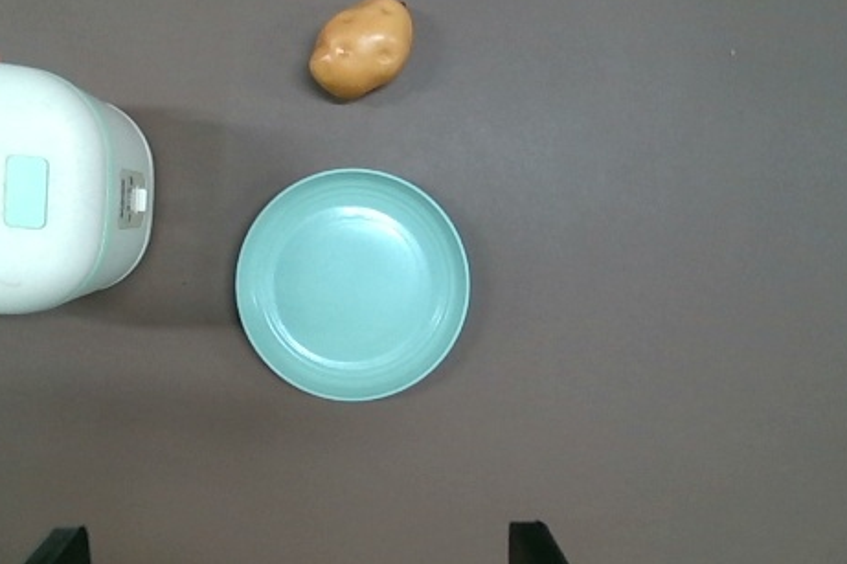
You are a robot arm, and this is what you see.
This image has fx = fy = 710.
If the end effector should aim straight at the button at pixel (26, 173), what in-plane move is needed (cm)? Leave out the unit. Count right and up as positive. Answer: -19.2, 7.9
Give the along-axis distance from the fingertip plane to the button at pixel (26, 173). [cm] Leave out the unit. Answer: 29.1
